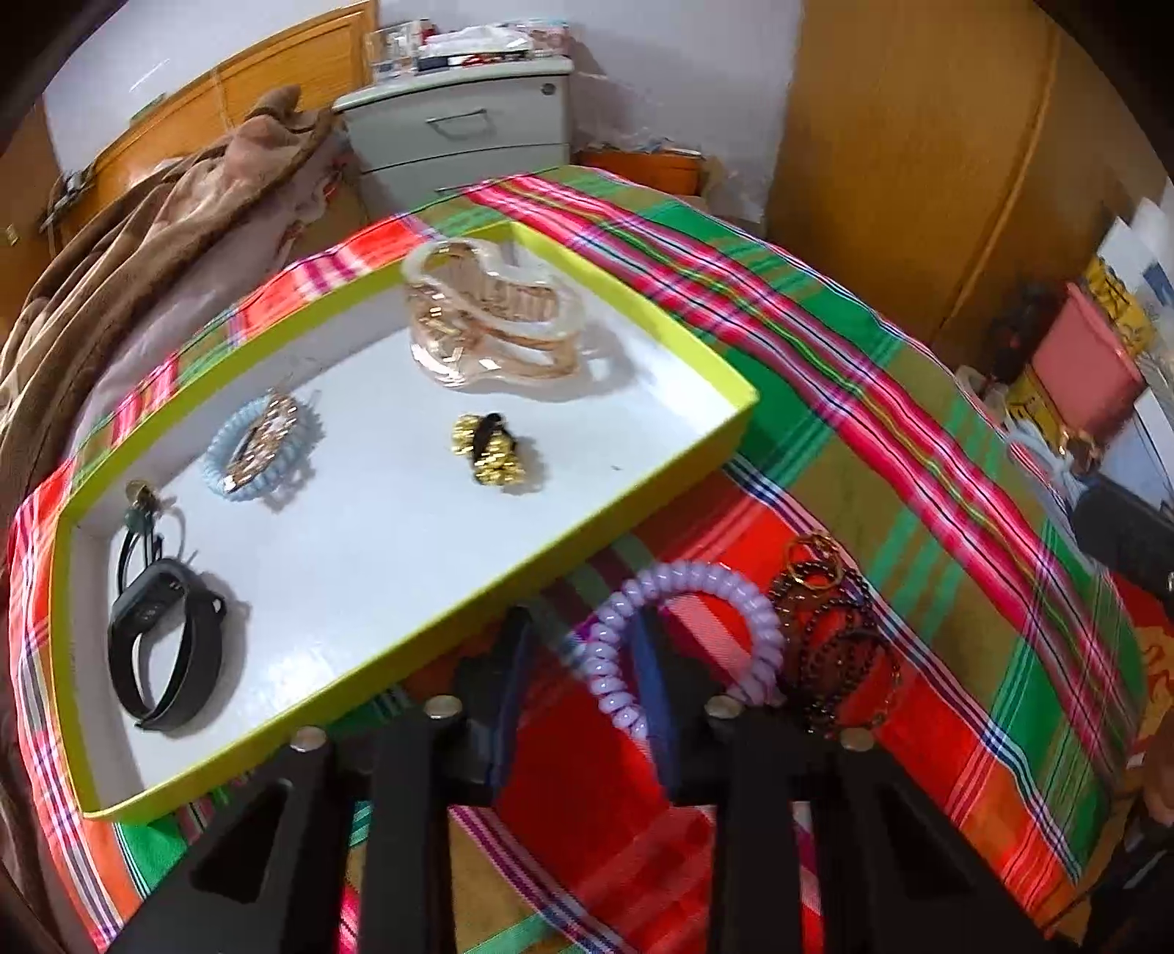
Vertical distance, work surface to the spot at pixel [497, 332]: 3cm
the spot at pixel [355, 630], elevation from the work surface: 0cm
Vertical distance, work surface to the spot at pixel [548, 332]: 3cm
